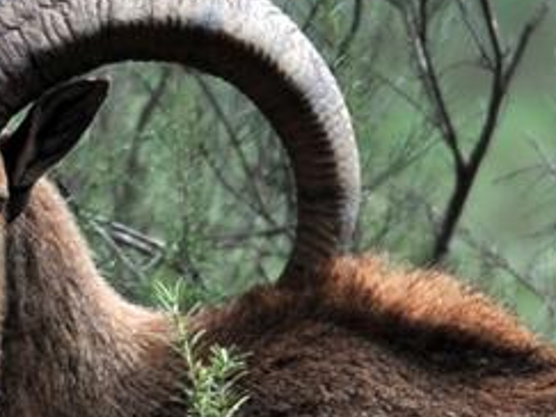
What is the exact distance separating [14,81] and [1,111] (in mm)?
98

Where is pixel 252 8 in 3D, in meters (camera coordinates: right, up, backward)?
(-0.07, 0.59, -18.69)

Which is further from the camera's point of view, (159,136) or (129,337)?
(159,136)

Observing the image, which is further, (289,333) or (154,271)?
(154,271)

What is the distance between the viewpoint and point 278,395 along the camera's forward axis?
18171 mm

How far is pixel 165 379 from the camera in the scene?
60.8 feet

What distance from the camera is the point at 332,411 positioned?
18018mm

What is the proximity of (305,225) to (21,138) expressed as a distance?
4.39 ft

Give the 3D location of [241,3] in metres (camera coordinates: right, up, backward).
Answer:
(-0.11, 0.60, -18.61)

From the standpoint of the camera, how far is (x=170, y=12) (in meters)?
18.3

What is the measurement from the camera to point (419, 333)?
60.3ft

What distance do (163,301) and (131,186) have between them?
8.79m

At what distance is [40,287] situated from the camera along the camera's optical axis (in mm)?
18222

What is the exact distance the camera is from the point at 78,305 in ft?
60.4

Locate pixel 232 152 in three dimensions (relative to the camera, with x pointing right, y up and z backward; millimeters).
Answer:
(-187, 229, -25836)

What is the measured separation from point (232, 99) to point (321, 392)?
776 centimetres

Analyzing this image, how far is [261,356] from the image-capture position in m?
18.4

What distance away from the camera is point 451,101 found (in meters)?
28.4

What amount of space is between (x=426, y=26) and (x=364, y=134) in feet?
2.65

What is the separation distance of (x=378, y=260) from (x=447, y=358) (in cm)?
78

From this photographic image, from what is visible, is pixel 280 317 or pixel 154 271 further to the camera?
pixel 154 271
